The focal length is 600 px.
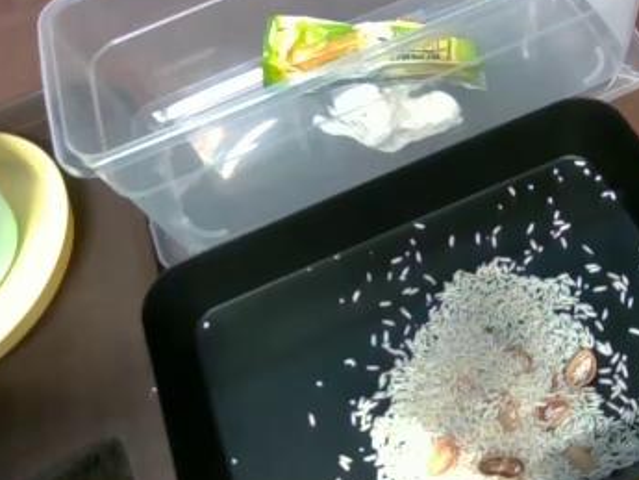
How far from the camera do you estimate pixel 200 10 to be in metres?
0.384

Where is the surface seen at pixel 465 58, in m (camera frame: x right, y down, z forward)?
(0.077, -0.094, 0.309)

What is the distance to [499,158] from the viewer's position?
1.071ft

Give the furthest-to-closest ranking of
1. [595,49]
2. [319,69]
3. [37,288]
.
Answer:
1. [37,288]
2. [595,49]
3. [319,69]

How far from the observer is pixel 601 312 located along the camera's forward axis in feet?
0.933

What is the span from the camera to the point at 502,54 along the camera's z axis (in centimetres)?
32.2

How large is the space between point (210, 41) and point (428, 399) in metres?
0.262

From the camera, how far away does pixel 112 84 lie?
0.382m

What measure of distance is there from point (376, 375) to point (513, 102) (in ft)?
0.585

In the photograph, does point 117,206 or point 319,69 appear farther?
point 117,206

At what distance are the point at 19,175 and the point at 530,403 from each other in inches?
13.58

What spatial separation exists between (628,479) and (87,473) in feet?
0.767

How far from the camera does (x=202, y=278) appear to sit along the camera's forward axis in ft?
1.101

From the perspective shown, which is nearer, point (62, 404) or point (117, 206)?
point (62, 404)

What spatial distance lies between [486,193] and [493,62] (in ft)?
0.236

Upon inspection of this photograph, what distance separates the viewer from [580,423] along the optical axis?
0.262m

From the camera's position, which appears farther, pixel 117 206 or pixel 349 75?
pixel 117 206

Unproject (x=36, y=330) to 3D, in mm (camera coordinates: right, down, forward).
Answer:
(-161, 53, 377)

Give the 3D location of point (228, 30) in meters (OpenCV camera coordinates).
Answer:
(-0.054, -0.131, 0.400)

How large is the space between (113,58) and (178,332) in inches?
6.72

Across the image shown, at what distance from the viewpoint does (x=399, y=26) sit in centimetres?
35.3

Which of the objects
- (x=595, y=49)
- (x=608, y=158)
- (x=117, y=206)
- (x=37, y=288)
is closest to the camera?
(x=608, y=158)

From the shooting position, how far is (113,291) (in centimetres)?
37.5
